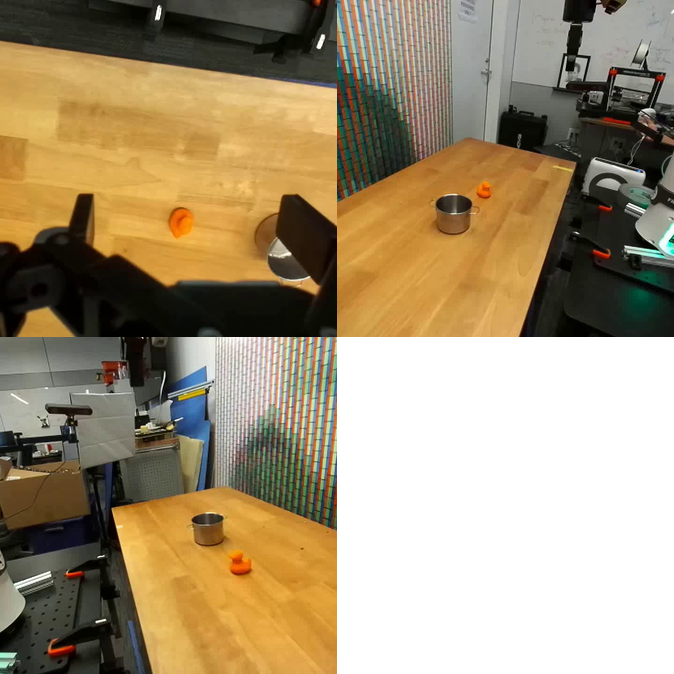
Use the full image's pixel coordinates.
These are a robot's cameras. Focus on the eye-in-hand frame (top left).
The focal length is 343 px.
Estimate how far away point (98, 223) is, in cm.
61.5
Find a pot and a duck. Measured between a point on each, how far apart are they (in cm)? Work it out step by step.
Pot: pixel (284, 262), depth ≈ 60.4 cm
Duck: pixel (180, 222), depth ≈ 58.8 cm
Offset across the image ≈ 19.8 cm
Depth offset = 60.4 − 58.8 = 1.6 cm
Distance = √(offset across the image² + depth offset²) = √(19.8² + 1.6²) = 19.9 cm
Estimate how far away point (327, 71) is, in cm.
131.3
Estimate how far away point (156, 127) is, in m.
0.563
